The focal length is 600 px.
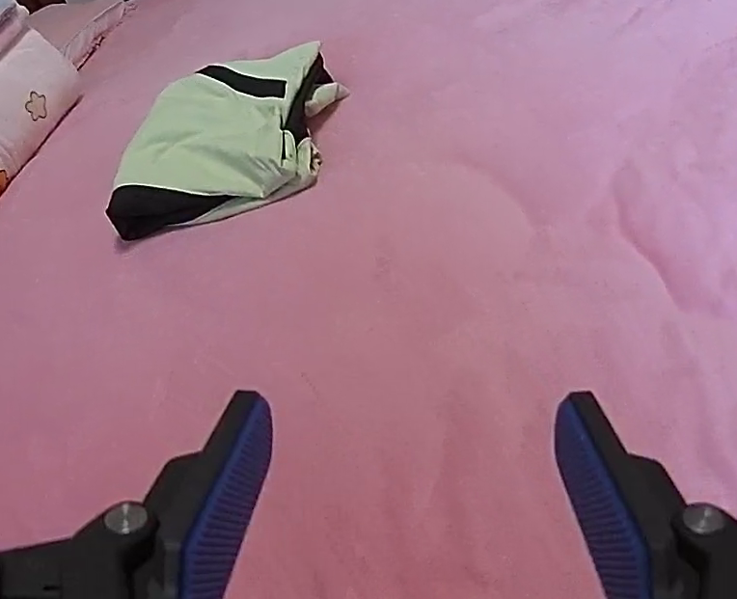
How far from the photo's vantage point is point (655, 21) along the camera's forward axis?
0.66 meters

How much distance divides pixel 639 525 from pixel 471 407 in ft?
1.06

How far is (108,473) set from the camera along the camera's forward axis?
459 mm

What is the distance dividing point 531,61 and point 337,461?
0.54 meters

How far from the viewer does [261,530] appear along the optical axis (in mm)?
384

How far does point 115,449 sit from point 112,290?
0.713 feet

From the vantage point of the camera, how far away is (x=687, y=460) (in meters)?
0.32

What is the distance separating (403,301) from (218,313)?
0.595ft

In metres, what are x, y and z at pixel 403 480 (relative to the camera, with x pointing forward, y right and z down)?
(0.378, 0.022, 0.120)

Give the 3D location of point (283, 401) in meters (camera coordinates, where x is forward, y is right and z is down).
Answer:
(0.452, -0.066, 0.080)

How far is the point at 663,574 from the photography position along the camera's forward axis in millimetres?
69

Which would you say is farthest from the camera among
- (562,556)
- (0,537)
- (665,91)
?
(665,91)

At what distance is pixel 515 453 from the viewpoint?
36.4cm

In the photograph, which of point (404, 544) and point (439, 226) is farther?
point (439, 226)

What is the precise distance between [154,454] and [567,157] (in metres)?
0.46

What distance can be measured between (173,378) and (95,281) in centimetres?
22.6

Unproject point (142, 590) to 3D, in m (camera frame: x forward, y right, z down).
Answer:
(0.084, -0.038, 0.049)

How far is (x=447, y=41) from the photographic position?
0.78 meters

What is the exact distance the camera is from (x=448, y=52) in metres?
0.75

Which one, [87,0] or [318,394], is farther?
[87,0]

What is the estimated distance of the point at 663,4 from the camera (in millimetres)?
685

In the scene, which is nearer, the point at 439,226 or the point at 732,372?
the point at 732,372

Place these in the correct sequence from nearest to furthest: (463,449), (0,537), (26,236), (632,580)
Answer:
1. (632,580)
2. (463,449)
3. (0,537)
4. (26,236)
